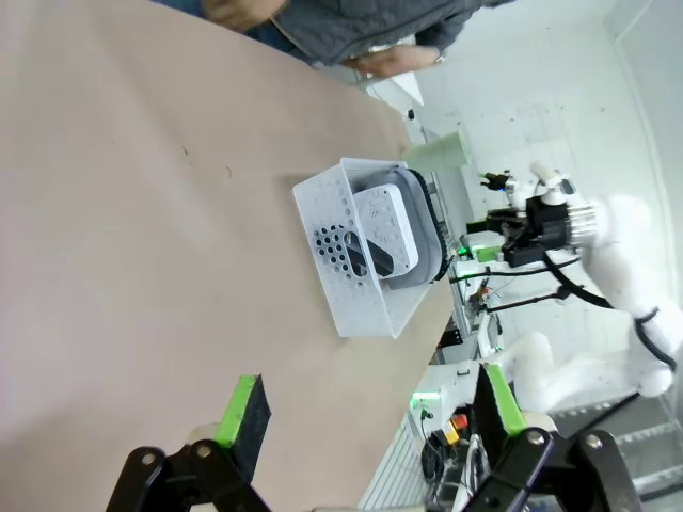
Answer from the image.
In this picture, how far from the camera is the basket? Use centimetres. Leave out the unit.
44.7

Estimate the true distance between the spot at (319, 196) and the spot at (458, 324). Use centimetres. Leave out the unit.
172.4

